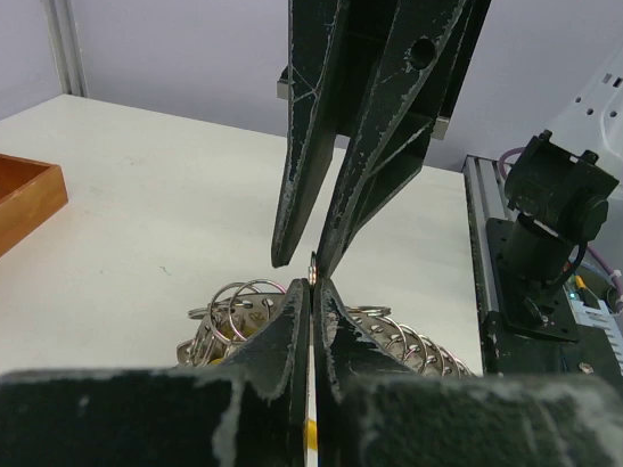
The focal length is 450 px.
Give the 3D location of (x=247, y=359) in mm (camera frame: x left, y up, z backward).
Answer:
(12, -23, -82)

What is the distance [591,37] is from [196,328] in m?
0.647

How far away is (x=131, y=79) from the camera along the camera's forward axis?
2.614 ft

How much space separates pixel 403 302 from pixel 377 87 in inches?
12.84

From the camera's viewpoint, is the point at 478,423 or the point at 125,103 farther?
the point at 125,103

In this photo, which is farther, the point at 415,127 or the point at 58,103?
the point at 58,103

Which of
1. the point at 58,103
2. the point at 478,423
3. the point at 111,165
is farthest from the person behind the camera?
the point at 58,103

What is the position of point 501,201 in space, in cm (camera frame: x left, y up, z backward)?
(-27.3, 4.7, -63.2)

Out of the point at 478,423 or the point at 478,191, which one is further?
the point at 478,191

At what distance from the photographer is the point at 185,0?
2.296 ft

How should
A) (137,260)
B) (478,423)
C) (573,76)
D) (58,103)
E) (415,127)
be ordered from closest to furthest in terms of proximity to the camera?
(478,423) → (415,127) → (137,260) → (573,76) → (58,103)

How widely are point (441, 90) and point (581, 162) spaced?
28.9 cm

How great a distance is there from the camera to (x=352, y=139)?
0.143 m

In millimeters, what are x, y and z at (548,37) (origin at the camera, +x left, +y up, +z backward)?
(-338, 280, -619)

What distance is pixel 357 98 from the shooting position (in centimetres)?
18.0

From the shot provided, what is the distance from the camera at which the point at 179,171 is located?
59.9 centimetres

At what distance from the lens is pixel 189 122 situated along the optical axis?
734mm

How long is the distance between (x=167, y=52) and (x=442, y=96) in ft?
2.325

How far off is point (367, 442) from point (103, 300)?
16.24 inches

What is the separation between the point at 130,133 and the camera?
0.677 m

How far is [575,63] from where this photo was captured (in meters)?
0.630

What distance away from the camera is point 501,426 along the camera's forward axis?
0.031 metres

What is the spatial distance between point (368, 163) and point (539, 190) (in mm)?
326
